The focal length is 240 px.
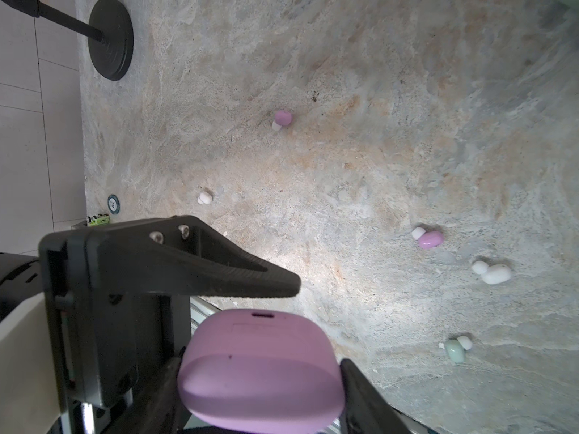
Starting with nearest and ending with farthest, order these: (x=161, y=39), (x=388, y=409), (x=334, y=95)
(x=388, y=409) < (x=334, y=95) < (x=161, y=39)

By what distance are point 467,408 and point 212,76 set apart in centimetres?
49.8

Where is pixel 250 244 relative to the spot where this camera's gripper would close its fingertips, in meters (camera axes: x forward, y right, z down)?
(0.275, -0.049, -0.015)

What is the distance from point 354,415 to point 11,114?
738mm

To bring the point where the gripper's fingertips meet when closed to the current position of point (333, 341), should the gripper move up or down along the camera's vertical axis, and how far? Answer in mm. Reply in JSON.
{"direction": "down", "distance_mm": 105}

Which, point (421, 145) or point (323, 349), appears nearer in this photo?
point (323, 349)

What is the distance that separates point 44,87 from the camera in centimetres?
47.3

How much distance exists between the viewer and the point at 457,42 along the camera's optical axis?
25.0cm

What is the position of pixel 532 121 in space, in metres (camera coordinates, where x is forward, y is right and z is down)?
(0.240, 0.201, -0.074)

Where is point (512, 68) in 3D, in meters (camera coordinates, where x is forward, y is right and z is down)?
(0.240, 0.184, -0.116)

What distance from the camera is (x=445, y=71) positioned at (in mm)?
256

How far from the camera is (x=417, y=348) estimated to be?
298mm

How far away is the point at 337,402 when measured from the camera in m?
0.083

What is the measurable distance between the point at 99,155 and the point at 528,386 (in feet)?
2.425

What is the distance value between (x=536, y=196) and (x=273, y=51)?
30.2cm

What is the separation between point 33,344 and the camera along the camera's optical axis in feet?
0.233

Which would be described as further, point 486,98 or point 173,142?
point 173,142

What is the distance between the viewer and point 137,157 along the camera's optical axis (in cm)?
43.8

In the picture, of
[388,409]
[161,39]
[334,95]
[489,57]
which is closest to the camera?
[388,409]

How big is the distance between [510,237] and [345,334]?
0.645 feet

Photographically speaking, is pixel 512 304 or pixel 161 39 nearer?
pixel 512 304

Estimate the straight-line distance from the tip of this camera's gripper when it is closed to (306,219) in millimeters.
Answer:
243

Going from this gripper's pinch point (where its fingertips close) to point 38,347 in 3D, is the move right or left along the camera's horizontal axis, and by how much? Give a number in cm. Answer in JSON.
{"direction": "left", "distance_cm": 7.6}

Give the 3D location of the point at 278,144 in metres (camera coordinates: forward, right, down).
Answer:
(0.328, -0.018, -0.088)

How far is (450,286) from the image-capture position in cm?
27.8

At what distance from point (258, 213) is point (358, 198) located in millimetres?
137

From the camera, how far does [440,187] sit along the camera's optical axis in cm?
26.9
